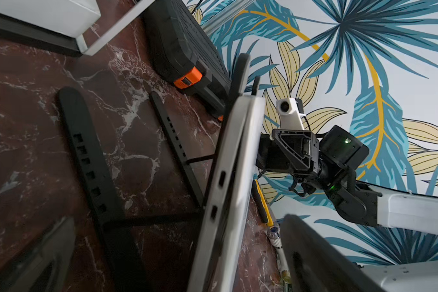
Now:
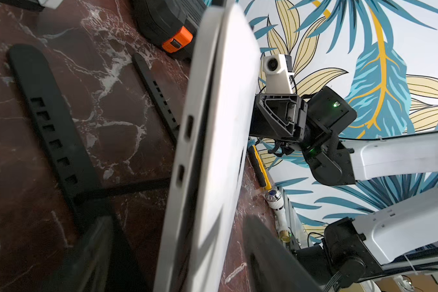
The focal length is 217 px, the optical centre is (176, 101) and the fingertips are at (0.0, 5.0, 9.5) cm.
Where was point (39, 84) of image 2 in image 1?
[80, 122]
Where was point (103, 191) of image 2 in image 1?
[126, 221]
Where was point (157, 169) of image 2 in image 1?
[169, 201]
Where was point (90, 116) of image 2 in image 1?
[115, 150]
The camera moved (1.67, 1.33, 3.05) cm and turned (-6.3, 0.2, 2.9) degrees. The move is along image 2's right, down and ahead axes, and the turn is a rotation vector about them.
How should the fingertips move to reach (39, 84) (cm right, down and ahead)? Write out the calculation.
Same point in image 1: (80, 122)
Lens distortion: small
Corrected for the turn = (80, 122) rotated by (6.3, -0.2, -2.9) degrees = (80, 103)
Parallax in x = 80 - 39 = 41 px
Pixels from centre = 80 - 176 = -96 px
Depth = (focal length · move right - pixels from centre · move ahead) / parallax = (217 · 1.67 - (-96) · 3.05) / 41 = (362.39 - (-292.8)) / 41 = 655.19 / 41 = 16.0 cm
Right of the camera = (x - centre x) · depth / focal length = (39 - 176) · 16.0 / 217 = -10.1 cm
Down from the camera = (y - centre y) · depth / focal length = (84 - 101) · 16.0 / 217 = -1.3 cm
From the fingertips = (right, down, depth) - fingertips = (-10.1, -1.3, 16.0) - (0.0, 5.0, 9.5) = (-10.1, -6.3, 6.5) cm
Between the fingers? no
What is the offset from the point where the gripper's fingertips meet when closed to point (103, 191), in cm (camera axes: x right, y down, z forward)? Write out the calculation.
Same point in image 1: (126, 221)
Lens distortion: small
Corrected for the turn = (126, 221) rotated by (6.3, -0.2, -2.9) degrees = (133, 194)
Parallax in x = 133 - 103 = 30 px
Pixels from centre = 133 - 176 = -43 px
Depth = (focal length · move right - pixels from centre · move ahead) / parallax = (217 · 1.67 - (-43) · 3.05) / 30 = (362.39 - (-131.15)) / 30 = 493.54 / 30 = 16.5 cm
Right of the camera ≈ -5.5 cm
Down from the camera ≈ 6.3 cm
From the fingertips = (right, down, depth) - fingertips = (-5.5, 6.3, 16.5) - (0.0, 5.0, 9.5) = (-5.5, 1.3, 7.0) cm
Between the fingers? no
